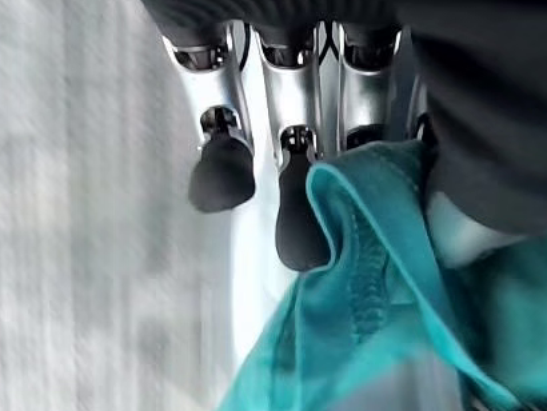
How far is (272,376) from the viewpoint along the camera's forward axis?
120 mm

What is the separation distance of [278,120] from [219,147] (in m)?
0.023

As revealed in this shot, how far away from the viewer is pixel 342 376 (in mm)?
103

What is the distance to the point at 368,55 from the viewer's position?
4.79 inches

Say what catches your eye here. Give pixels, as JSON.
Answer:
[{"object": "teal cloth", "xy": [367, 319]}]

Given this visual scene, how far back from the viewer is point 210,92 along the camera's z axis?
13.9 cm

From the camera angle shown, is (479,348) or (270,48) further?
(270,48)

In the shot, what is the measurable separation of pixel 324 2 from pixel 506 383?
0.093 metres

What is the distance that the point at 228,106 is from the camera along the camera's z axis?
143 mm

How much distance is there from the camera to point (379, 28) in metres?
0.103

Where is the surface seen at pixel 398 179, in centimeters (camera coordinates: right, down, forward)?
(2.9, -0.6, 9.3)

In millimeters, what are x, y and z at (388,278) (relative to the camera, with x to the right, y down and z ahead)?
(28, 18, 99)

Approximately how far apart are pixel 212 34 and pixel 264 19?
0.035 metres

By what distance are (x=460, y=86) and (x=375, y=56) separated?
0.232 feet

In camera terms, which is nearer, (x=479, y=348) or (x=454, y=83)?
(x=454, y=83)

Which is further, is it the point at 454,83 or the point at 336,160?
the point at 336,160

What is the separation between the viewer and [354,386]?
0.338 feet

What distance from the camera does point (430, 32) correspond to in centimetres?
5.8
